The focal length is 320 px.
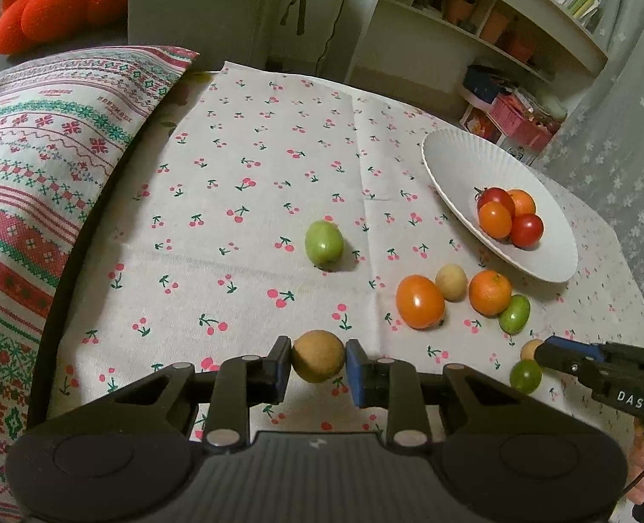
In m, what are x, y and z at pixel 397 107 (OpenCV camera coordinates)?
(0.108, -0.220, 0.406)

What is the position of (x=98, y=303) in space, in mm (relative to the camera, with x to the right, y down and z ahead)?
(-140, 25, 162)

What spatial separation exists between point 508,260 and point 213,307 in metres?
0.216

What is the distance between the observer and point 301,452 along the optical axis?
5.4 centimetres

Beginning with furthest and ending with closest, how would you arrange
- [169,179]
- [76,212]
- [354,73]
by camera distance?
1. [354,73]
2. [169,179]
3. [76,212]

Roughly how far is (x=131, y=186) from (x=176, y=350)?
14.5 cm

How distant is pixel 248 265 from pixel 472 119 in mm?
1444

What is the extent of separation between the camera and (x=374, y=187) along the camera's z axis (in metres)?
0.288

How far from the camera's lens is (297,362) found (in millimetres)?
136

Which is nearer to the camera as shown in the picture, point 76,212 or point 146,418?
point 146,418

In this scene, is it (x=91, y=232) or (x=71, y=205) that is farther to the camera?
(x=91, y=232)

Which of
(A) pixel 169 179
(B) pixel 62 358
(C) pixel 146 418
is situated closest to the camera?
(C) pixel 146 418

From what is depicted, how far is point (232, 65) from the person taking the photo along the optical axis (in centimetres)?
35.1

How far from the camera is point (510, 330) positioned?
8.81 inches

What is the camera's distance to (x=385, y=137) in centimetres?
34.1

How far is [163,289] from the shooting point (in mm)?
181

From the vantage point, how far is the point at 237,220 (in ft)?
0.746

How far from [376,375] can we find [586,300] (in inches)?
14.66

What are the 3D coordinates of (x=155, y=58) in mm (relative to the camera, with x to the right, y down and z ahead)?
(-188, -234, 269)

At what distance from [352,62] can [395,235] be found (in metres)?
0.772

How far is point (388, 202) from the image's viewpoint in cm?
28.2

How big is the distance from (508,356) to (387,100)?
0.370 metres

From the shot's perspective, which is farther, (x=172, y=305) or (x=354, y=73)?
(x=354, y=73)
